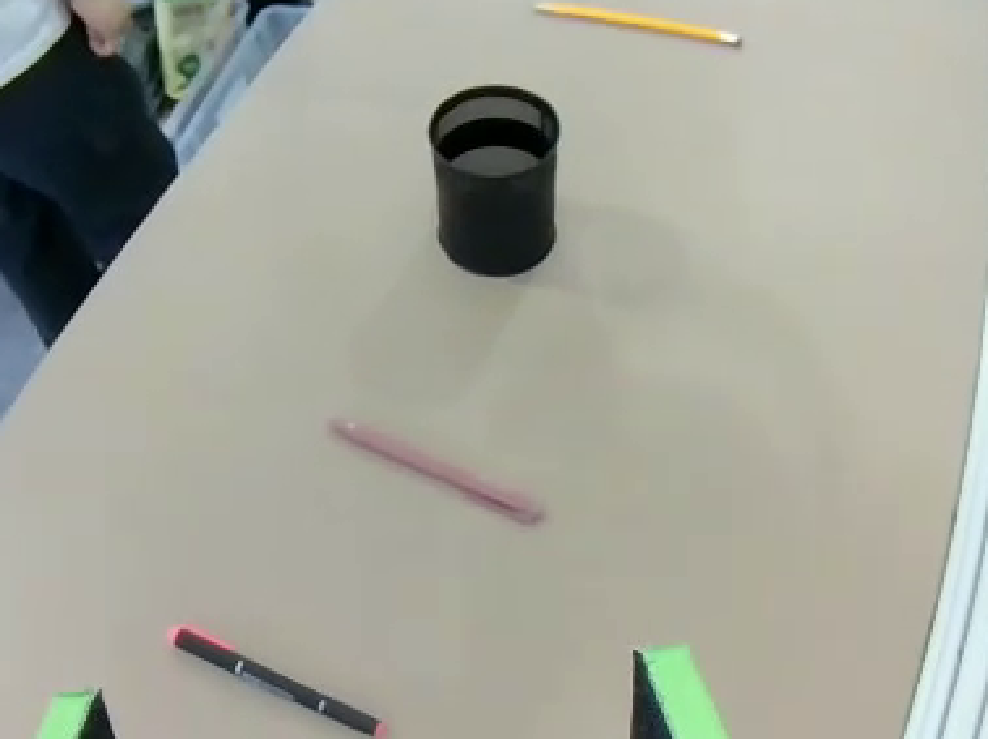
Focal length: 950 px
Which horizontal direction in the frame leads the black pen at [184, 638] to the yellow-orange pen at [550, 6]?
Right.
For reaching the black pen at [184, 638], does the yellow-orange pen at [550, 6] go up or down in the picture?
Down.
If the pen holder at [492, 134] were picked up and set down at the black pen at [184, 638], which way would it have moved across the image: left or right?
Left.
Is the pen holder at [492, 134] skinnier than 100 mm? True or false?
True.
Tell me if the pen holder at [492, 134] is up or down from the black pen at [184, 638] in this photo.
Up.
